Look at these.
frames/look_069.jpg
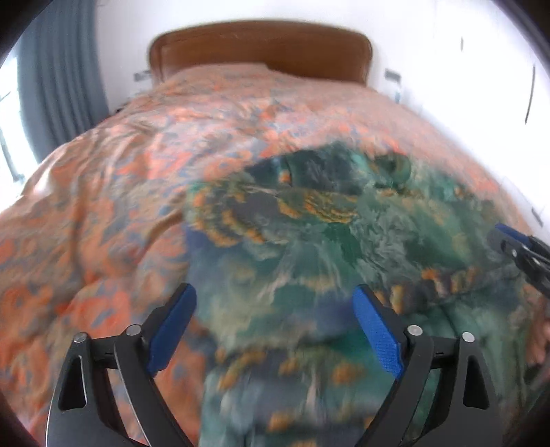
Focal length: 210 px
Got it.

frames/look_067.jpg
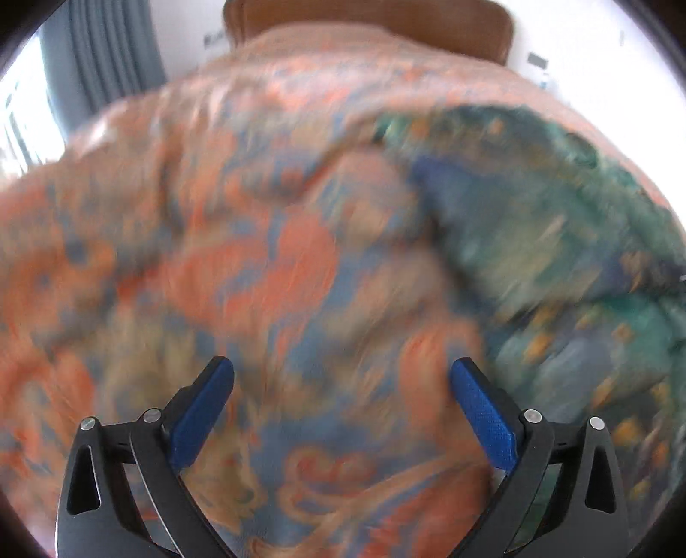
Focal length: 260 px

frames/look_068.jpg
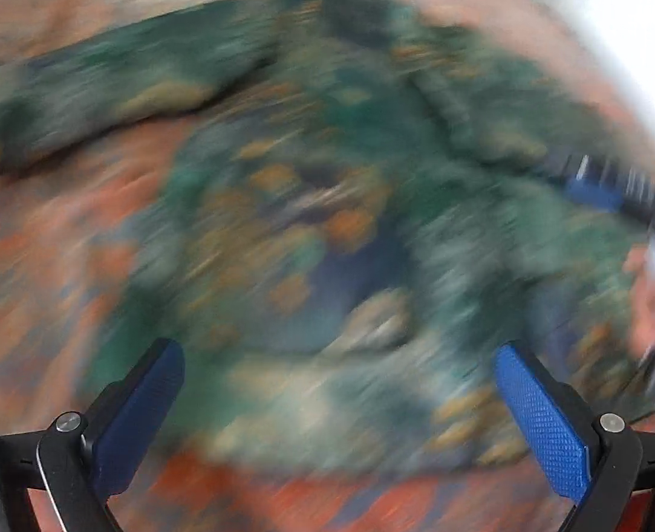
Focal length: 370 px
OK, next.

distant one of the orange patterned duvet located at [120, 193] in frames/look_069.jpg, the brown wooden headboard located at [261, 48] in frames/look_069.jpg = brown wooden headboard
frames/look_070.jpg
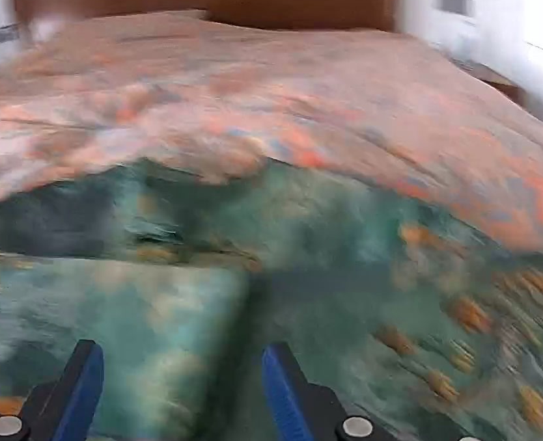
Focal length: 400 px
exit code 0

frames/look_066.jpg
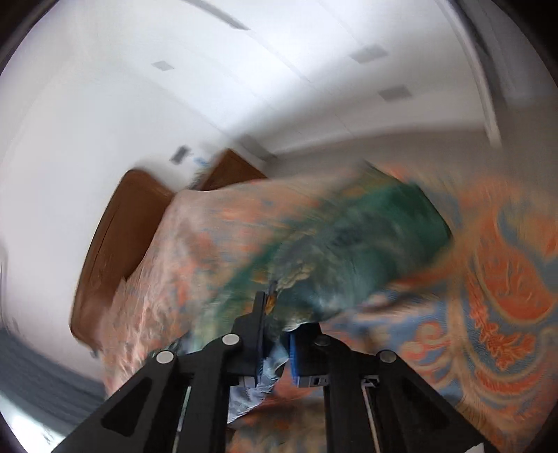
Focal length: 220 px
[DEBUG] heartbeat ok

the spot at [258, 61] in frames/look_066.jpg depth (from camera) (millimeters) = 809
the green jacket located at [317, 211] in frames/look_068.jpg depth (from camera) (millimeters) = 240
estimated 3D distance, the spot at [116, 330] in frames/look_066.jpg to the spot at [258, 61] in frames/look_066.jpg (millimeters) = 1826
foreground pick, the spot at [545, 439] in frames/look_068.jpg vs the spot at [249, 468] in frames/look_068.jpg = spot at [545, 439] in frames/look_068.jpg
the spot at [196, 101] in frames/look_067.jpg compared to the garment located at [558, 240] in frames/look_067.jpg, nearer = garment located at [558, 240] in frames/look_067.jpg
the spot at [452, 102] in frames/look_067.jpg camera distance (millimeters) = 283
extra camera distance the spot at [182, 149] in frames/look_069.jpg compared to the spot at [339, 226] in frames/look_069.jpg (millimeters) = 144
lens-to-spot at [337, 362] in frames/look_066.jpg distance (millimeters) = 62
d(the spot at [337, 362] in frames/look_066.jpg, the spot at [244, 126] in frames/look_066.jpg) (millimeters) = 1738
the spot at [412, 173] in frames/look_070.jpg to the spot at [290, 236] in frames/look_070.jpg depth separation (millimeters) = 119
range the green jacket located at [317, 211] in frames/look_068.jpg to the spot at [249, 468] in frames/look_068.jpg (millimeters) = 165
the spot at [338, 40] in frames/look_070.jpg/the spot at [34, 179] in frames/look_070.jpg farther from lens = spot at [338, 40] in frames/look_070.jpg
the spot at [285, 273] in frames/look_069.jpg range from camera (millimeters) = 185
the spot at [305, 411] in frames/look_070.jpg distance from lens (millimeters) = 82
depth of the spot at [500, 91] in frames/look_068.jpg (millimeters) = 424
